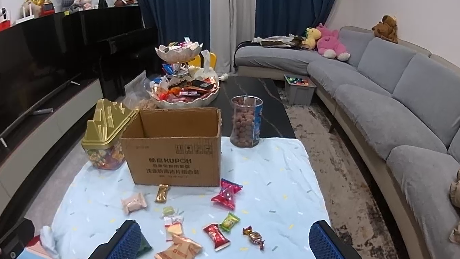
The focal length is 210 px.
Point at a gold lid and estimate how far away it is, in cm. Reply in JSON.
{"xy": [110, 117], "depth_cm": 55.8}
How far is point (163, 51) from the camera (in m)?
0.72
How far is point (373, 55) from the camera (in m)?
1.48
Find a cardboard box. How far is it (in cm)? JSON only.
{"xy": [172, 147], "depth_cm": 44.8}
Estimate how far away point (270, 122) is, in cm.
79.9
